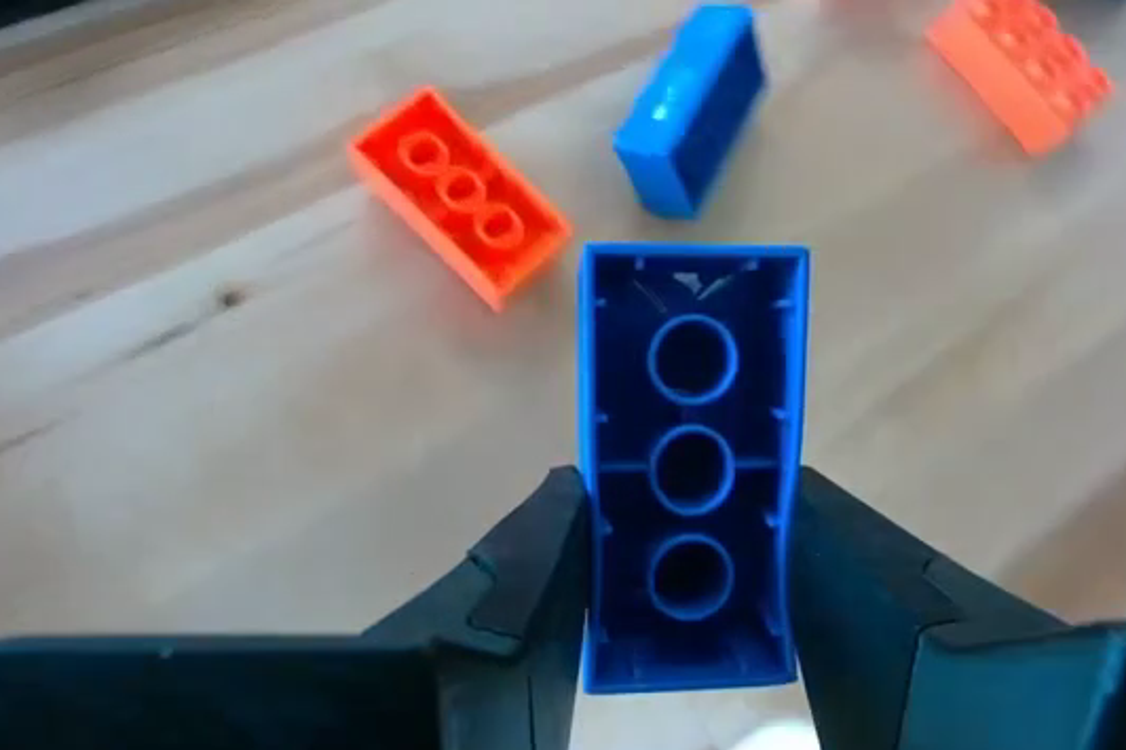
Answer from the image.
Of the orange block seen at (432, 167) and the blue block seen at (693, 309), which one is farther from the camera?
That would be the orange block.
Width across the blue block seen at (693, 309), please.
The blue block seen at (693, 309): about 3.1 cm.
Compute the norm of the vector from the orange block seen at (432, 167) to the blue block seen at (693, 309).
I get 14.2 cm.
